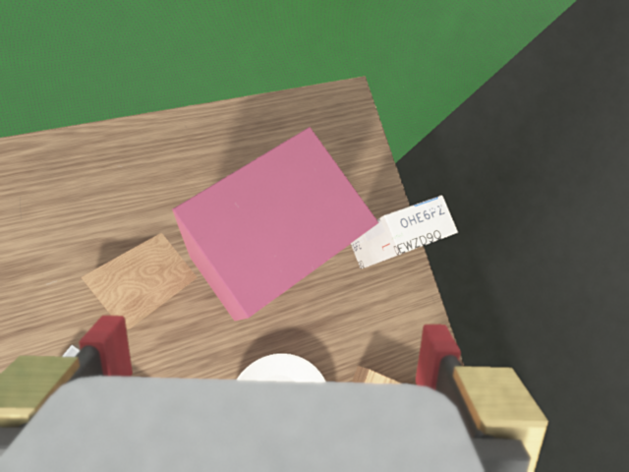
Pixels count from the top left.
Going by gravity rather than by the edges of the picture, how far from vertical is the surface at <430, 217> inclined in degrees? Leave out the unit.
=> 90
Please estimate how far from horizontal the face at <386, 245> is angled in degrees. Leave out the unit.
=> 90
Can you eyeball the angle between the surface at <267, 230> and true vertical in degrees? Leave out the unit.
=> 90
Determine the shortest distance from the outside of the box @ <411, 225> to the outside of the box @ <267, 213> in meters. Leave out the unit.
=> 0.05
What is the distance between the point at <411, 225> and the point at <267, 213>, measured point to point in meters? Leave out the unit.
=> 0.18
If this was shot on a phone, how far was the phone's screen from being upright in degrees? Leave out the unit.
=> 73
